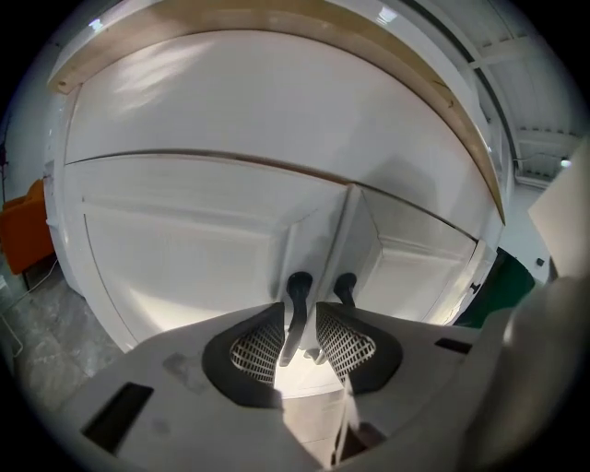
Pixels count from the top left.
Operator: What's the z-distance of the cabinet door located at x=183, y=248 from the camera?
Robot: Its depth is about 8.7 centimeters.
Operator: How far is pixel x=202, y=294 away from pixel x=421, y=226?
Robot: Approximately 19.6 centimeters.
Operator: how much deeper in the frame is pixel x=236, y=266 than pixel x=355, y=138
Robot: That's about 3.2 centimeters.
Operator: Determine whether pixel x=421, y=226 is located at a distance greater than 4.2 centimeters from the camera. (yes/no)
Robot: Yes
Operator: How far is pixel x=380, y=216 from me, looking through this camera?
Robot: Roughly 8.4 centimeters from the viewpoint.
Operator: How far from the camera would you say pixel x=202, y=294 is?
Robot: Approximately 10.2 centimeters.
